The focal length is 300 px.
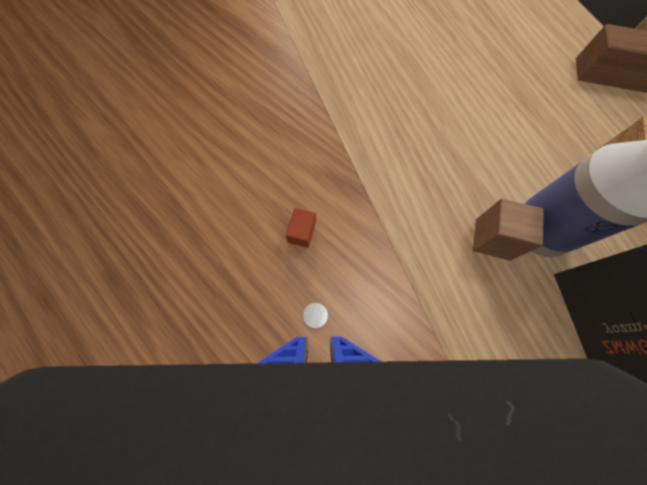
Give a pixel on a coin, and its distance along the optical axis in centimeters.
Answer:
(315, 315), 24.2 centimeters

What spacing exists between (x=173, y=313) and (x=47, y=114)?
261 mm

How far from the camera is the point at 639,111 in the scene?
322mm

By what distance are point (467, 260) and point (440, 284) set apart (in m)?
0.035

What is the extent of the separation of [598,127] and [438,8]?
234 mm

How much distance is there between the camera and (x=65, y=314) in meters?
0.241

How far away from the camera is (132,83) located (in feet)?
1.063

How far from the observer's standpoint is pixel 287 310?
24.5cm

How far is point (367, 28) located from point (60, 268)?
40.9 cm

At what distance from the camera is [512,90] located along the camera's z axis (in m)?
0.329

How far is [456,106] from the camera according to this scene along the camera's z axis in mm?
320

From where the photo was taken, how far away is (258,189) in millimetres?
282

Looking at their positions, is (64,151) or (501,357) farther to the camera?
(64,151)

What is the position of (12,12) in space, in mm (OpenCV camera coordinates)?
(-377, -279, 359)

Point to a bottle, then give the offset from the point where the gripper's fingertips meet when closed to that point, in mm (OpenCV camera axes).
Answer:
(594, 198), offset (180, -73, 66)

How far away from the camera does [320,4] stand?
14.63 inches

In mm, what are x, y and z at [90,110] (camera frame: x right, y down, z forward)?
(-244, -139, 311)

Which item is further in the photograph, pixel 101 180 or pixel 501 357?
pixel 101 180

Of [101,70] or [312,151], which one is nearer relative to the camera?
[312,151]

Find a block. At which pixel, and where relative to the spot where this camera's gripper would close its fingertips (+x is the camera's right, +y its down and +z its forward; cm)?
(301, 227), offset (-1.7, -5.7, 12.1)
